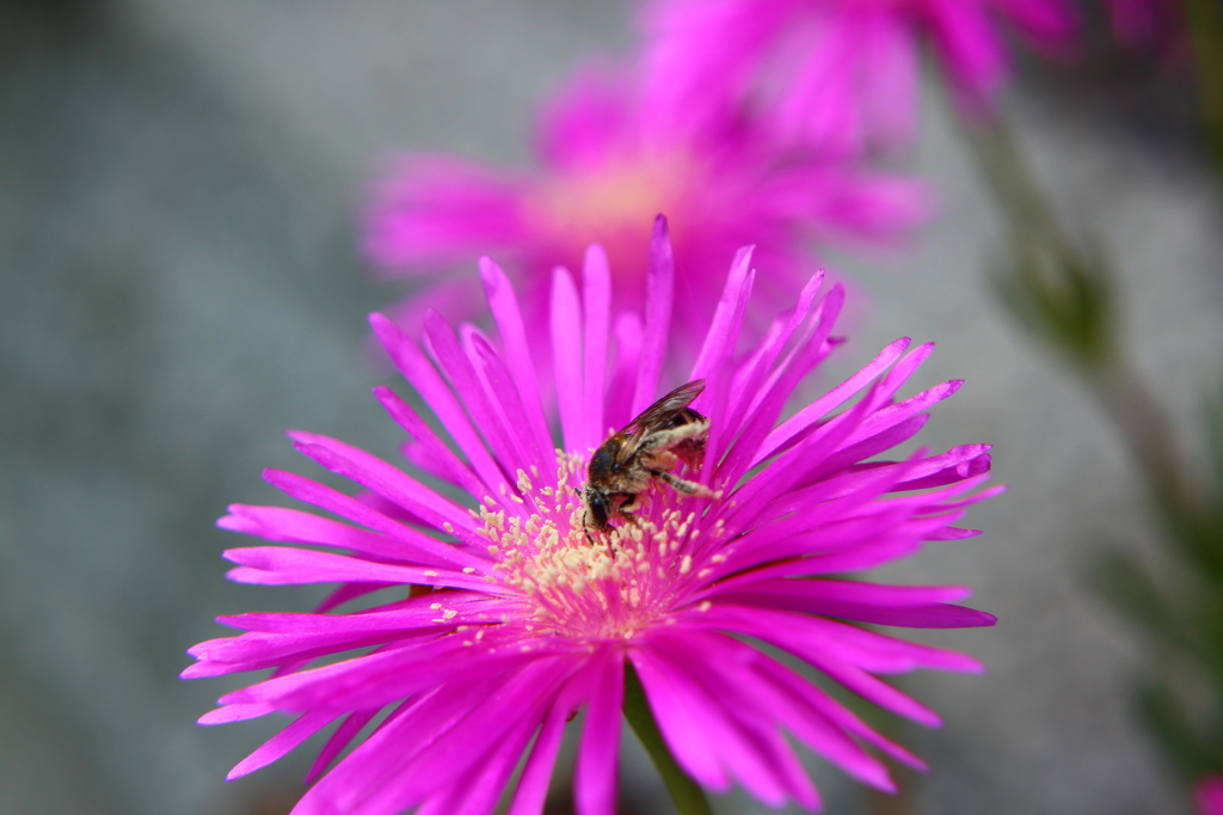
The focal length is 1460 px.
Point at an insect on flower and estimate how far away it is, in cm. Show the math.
Position in the image: (647, 457)
Endpoints: (582, 521), (704, 390)
Size in the image = sqrt((704 - 582)^2 + (521 - 390)^2) = 179 px
Physical size ≈ 1.0 cm
Depth = focal length * physical size / size in the image = 1460 * 1.0 / 179 = 8.2 cm
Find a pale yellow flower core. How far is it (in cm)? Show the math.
Position in the image: (590, 556)
Endpoints: (481, 531), (688, 580)
Size in the image = sqrt((688 - 481)^2 + (580 - 531)^2) = 213 px
Physical size ≈ 1.3 cm
Depth = focal length * physical size / size in the image = 1460 * 1.3 / 213 = 8.9 cm
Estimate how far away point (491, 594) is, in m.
0.09
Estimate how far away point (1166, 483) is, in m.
0.13
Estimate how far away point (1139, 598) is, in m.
0.13
